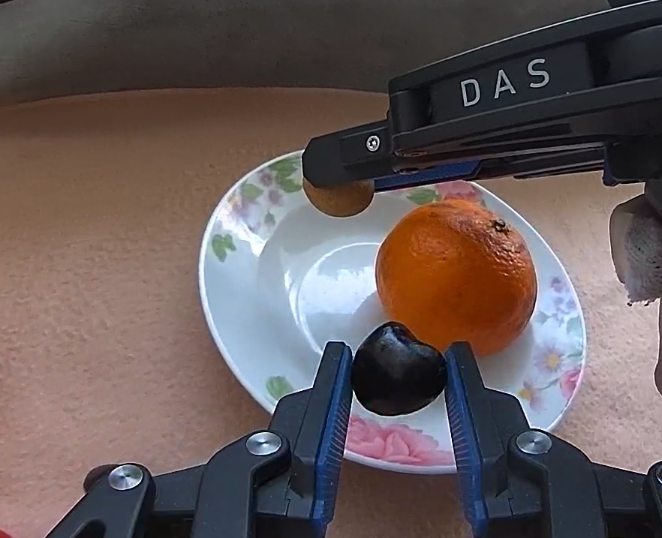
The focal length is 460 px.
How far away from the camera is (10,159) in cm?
22.5

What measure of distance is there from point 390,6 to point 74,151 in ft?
0.74

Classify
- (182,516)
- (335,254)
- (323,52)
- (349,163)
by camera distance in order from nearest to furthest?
(182,516)
(349,163)
(335,254)
(323,52)

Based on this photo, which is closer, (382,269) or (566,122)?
(566,122)

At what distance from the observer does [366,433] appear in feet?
0.50

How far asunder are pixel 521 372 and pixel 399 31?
0.793 ft

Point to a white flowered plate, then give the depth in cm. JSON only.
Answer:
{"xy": [247, 279], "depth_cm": 19.1}

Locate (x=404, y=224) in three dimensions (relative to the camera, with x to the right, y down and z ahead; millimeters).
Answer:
(31, -19, 197)

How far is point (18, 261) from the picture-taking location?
0.19 meters

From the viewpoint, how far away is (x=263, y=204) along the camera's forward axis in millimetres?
217

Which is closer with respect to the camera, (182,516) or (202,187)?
(182,516)

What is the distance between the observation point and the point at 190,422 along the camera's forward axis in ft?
0.54

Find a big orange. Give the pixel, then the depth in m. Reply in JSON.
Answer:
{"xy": [455, 285], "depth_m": 0.173}

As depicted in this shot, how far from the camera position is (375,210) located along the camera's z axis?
0.25m

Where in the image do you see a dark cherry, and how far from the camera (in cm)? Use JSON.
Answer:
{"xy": [397, 371], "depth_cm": 11.4}

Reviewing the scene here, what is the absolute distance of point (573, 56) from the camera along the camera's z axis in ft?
0.23

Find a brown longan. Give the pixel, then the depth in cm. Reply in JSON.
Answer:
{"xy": [338, 198], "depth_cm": 17.2}

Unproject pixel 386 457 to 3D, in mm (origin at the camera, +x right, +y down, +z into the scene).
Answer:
(17, 62, 142)

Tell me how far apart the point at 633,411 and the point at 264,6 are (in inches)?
12.33

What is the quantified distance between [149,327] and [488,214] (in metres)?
0.15

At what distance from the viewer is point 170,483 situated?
0.08 meters
